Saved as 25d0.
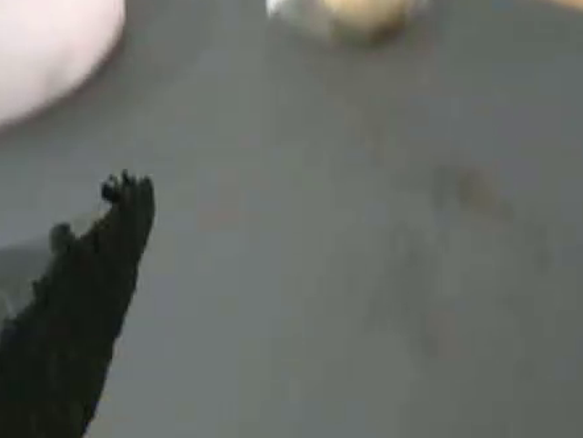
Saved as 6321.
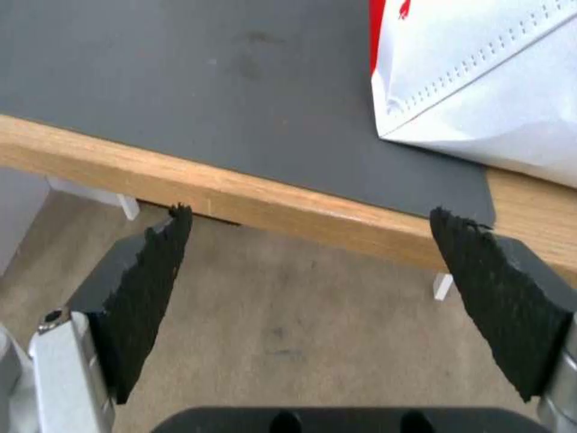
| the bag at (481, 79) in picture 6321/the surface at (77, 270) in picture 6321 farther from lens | the surface at (77, 270) in picture 6321 |
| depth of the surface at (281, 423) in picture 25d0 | 0.27 meters |
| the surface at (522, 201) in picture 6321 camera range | 0.21 meters |
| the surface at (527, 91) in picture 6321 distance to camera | 0.19 meters |
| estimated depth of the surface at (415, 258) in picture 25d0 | 0.32 meters |
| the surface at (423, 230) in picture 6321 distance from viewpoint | 0.20 meters |
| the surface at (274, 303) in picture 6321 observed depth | 1.04 meters |
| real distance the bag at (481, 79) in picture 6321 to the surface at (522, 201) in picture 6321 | 0.07 meters |
